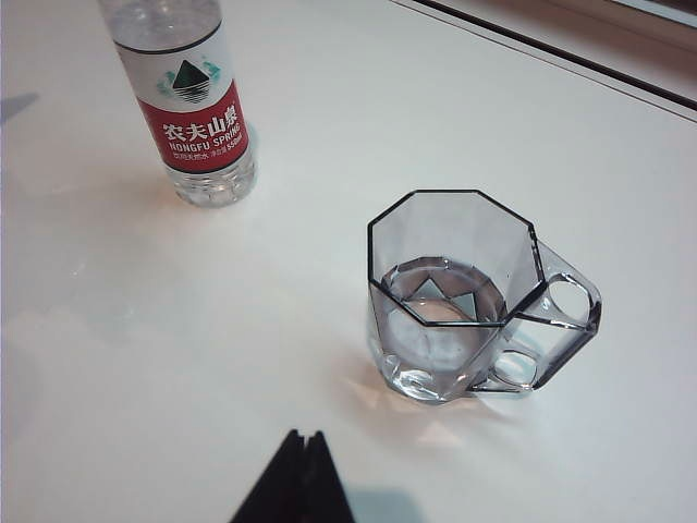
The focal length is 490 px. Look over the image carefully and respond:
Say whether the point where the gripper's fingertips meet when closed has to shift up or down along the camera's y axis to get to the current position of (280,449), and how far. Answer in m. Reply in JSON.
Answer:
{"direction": "down", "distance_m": 0.058}

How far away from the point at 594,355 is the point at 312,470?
0.848ft

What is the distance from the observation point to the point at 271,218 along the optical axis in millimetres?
366

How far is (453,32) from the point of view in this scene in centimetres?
52.1

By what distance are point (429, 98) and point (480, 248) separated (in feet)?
0.79

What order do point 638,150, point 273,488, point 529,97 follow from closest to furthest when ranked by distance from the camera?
point 273,488 → point 638,150 → point 529,97

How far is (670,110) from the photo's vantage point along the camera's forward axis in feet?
1.46

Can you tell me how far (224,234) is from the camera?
1.169 ft

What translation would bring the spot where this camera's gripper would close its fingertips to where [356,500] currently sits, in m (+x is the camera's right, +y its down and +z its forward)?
(0.010, 0.085, 0.157)

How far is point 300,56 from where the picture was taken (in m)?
0.49

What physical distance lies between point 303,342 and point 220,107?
15.7 centimetres

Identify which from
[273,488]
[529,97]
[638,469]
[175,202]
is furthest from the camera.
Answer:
[529,97]

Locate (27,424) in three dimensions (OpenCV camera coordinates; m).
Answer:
(-0.181, 0.091, 0.275)

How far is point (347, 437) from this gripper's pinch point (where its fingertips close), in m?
0.19

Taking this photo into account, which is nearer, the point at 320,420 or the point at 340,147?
the point at 320,420

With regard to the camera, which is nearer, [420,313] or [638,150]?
[420,313]

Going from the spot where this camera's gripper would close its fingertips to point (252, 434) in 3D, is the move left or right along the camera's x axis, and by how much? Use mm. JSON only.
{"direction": "left", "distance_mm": 47}

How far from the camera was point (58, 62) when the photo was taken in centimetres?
48.3

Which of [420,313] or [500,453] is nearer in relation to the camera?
[500,453]

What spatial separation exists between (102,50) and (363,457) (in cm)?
46.7

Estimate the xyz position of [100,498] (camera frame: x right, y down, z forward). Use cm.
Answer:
(-12.9, 12.1, 25.3)

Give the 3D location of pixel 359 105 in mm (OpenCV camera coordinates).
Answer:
(5, -140, 448)

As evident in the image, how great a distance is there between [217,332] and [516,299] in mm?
180

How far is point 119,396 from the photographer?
0.28 metres

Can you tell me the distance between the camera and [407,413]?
28.0 centimetres

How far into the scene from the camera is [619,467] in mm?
263

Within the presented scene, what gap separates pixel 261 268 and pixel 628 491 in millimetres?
249
